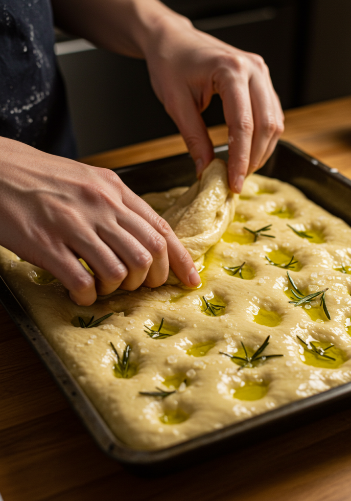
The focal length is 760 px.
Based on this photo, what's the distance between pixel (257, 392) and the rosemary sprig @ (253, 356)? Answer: 2.7 cm
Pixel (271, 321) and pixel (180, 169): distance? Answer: 23.0 cm
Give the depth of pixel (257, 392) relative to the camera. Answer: 49.7 cm
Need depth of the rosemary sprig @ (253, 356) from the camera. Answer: 51.5 cm
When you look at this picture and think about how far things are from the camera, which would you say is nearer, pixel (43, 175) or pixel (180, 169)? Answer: Pixel (43, 175)
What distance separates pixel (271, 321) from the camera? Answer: 55.4 cm
